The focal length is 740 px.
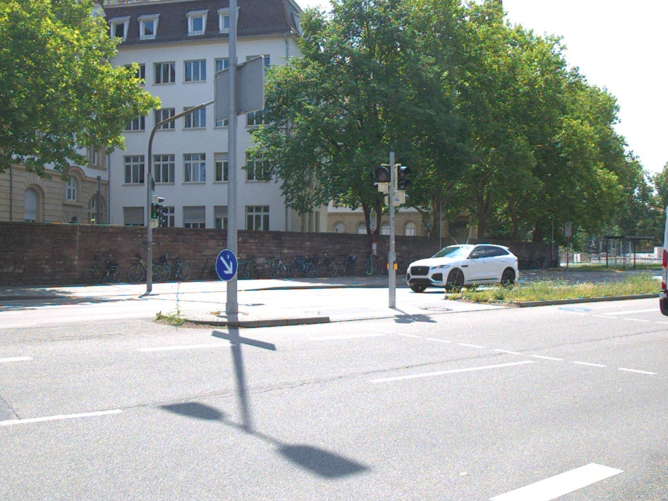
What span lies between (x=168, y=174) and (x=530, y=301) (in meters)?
37.2

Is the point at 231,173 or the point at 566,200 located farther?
the point at 566,200

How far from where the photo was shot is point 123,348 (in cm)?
1028

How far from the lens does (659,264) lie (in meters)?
12.0

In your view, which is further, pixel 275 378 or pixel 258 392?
pixel 275 378

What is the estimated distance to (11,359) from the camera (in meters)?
9.20

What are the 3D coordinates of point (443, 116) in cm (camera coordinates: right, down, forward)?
(613, -720, 4199)

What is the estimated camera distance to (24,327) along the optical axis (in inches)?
487

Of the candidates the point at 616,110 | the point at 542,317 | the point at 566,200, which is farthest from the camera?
the point at 616,110

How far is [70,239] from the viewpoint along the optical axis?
2883 cm

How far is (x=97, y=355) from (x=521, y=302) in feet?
38.7

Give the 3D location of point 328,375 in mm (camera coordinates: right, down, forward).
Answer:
(-66, 1401, 8715)

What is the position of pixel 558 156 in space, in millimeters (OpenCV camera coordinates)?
(14741, -5914, 49340)

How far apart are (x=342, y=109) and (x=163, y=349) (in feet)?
101

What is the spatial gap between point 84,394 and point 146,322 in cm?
641

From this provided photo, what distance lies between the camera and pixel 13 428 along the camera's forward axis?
19.2ft

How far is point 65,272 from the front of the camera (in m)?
28.7

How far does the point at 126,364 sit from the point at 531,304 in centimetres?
1193

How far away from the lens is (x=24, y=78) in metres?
21.8

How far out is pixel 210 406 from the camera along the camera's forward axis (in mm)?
6918

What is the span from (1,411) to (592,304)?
16.4m

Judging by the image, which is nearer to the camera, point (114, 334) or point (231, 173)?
point (114, 334)

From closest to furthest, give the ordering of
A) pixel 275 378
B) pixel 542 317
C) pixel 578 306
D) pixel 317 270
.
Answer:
pixel 275 378
pixel 542 317
pixel 578 306
pixel 317 270
